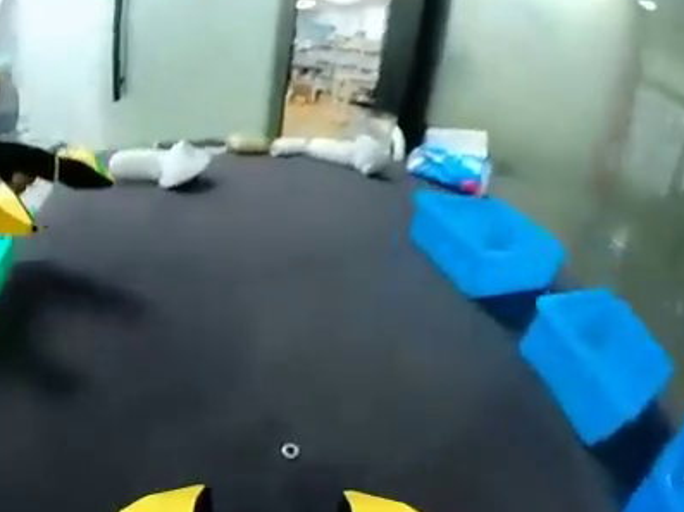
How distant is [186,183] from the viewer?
425 mm

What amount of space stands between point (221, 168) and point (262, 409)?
390 millimetres

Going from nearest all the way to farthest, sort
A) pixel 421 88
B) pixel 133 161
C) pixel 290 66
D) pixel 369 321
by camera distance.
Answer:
pixel 369 321, pixel 133 161, pixel 421 88, pixel 290 66

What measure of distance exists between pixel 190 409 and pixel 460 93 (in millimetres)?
745

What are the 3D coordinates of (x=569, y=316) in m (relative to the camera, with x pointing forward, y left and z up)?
(0.294, -0.217, -0.045)

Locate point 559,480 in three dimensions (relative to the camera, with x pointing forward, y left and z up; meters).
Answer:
(0.180, -0.155, -0.137)

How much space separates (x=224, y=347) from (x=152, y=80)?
1.60m

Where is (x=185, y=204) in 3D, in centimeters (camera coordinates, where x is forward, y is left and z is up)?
(37.4, 16.9, 6.2)

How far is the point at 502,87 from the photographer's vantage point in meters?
0.58

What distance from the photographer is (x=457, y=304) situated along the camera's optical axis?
320 millimetres

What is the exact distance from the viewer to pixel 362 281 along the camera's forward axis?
12.38 inches

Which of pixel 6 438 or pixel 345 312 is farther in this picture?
pixel 345 312

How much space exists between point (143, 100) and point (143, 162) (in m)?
1.30

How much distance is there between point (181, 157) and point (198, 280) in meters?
0.20

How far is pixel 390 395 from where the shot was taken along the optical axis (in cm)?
21.4

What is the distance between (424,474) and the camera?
6.70 inches

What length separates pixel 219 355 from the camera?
0.686 feet

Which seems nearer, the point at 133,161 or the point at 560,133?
the point at 133,161

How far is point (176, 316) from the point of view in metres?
0.23

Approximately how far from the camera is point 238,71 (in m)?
1.47

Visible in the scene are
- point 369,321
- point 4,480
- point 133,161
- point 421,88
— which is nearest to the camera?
point 4,480

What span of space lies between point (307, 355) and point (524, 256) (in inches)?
9.31

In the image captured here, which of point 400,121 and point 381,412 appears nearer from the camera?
point 381,412
